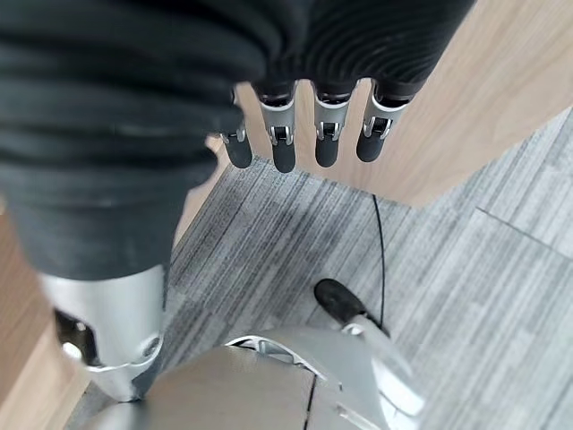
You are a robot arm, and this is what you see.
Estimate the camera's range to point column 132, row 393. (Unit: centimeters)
About 9.5 centimeters.
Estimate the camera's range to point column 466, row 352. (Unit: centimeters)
About 57.4 centimeters.
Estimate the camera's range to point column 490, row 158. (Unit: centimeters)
About 32.6 centimeters.
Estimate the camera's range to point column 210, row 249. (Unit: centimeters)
About 65.6 centimeters.
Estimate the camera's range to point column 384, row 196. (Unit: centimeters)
About 57.7 centimeters.
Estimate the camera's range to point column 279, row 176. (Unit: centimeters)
About 65.3 centimeters.
